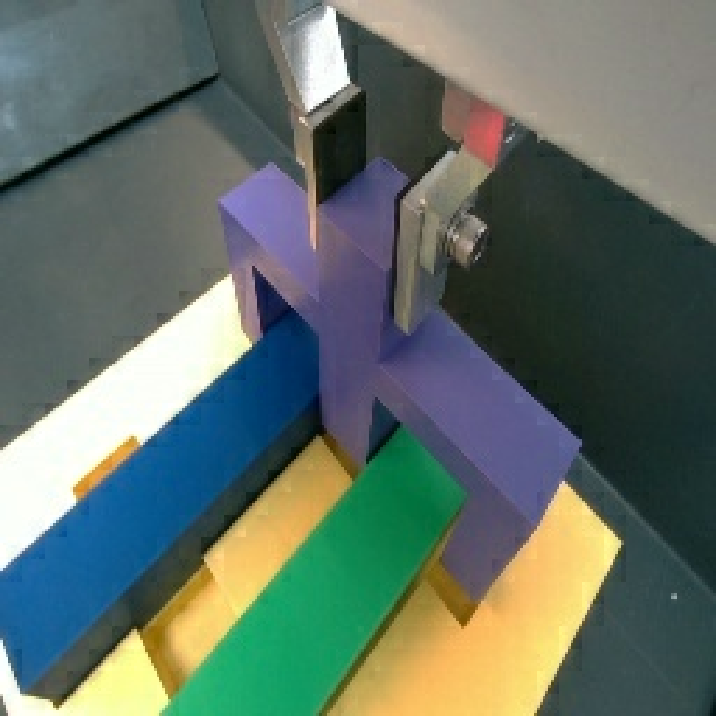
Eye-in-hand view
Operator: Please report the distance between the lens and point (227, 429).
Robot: 19.3 centimeters
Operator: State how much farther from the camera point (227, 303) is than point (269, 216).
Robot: 7.1 centimeters
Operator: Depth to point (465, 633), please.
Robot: 18.8 centimeters
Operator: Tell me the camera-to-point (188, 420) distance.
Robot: 19.4 centimeters
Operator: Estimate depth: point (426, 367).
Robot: 15.5 centimeters
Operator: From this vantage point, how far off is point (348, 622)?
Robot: 16.3 centimeters
